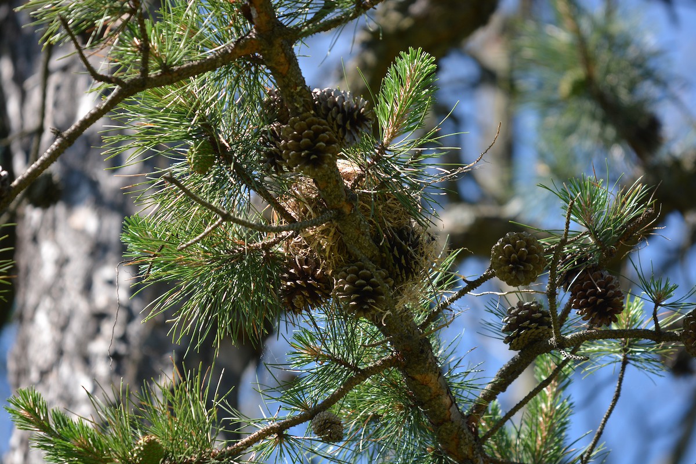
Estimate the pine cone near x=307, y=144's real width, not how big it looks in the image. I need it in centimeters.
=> 4.4 cm
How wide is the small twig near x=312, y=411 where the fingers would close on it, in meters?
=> 0.007 m
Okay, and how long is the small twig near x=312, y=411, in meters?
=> 0.172 m
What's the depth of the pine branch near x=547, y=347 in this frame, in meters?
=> 0.801 m
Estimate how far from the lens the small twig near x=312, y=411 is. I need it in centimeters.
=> 77.9 cm
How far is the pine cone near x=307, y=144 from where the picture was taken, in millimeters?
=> 709 mm
